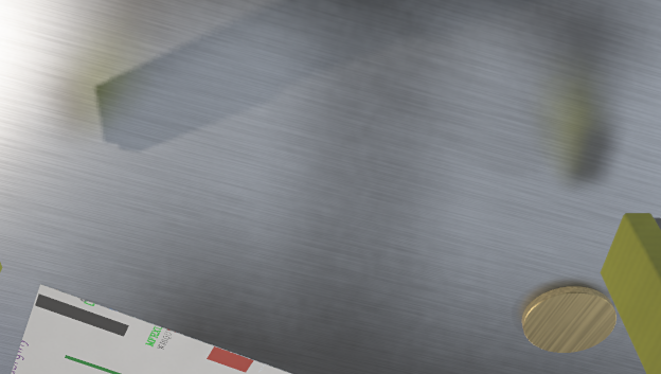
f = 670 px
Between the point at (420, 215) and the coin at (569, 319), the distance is 0.043 m.
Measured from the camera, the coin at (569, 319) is 0.148 m away.
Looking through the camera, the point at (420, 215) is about 0.135 m away.
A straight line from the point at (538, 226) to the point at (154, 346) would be 0.095 m long.
